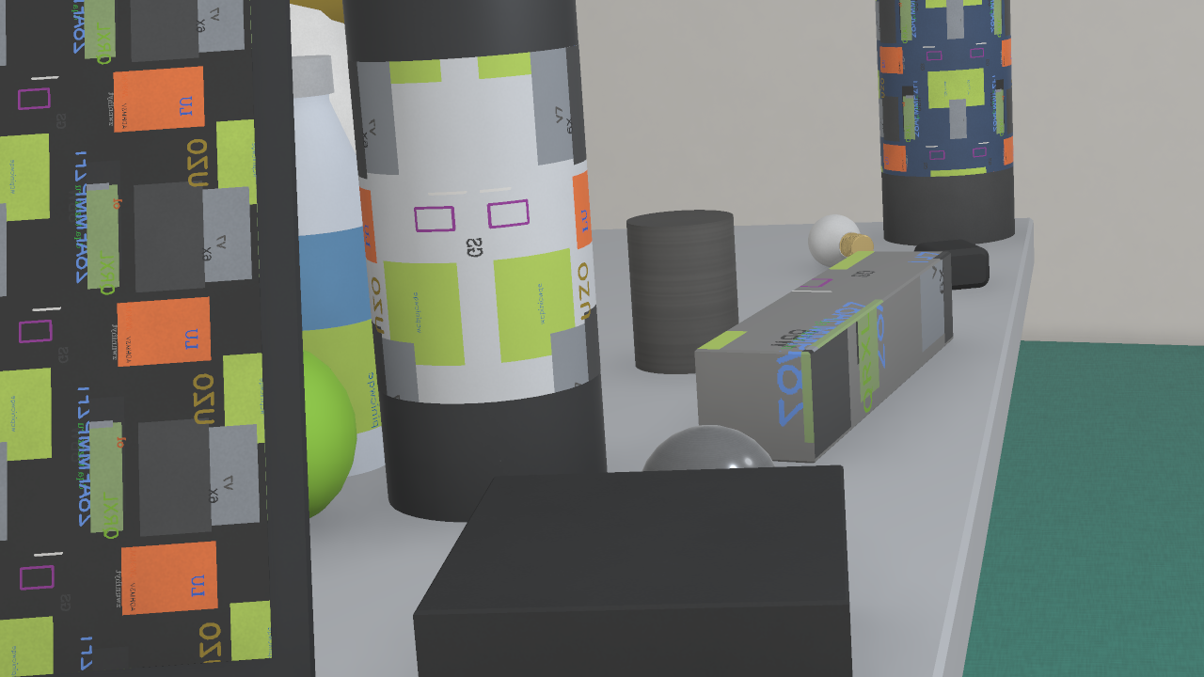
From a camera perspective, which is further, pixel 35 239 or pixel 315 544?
pixel 315 544

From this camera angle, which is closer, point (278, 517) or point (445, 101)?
point (278, 517)

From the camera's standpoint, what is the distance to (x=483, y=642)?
0.419 metres

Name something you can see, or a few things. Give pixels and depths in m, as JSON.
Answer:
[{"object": "bulb", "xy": [836, 240], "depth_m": 1.019}, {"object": "cylinder", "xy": [680, 285], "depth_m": 0.802}]

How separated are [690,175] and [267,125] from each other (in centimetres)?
394.3

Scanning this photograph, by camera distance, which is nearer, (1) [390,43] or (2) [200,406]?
(2) [200,406]

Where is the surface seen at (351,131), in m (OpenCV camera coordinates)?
(-0.114, -0.095, 0.868)

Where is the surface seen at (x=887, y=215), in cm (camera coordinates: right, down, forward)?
(16.6, -7.1, 110.7)

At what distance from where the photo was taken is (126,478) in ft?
1.521

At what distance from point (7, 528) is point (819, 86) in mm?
3865

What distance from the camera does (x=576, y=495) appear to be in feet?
1.639

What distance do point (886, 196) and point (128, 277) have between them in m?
0.695

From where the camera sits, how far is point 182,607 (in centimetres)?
45.6

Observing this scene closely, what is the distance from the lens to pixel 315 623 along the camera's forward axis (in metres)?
0.536

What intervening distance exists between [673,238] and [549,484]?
0.992 feet

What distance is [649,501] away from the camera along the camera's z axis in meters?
0.489

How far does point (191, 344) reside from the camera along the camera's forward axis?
471 mm

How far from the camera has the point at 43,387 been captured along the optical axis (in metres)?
0.468
